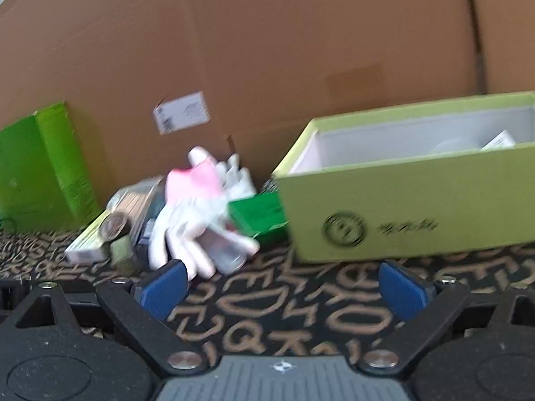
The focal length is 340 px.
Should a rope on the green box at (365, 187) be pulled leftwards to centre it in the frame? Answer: Yes.
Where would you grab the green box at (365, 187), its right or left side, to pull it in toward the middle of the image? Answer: Left.
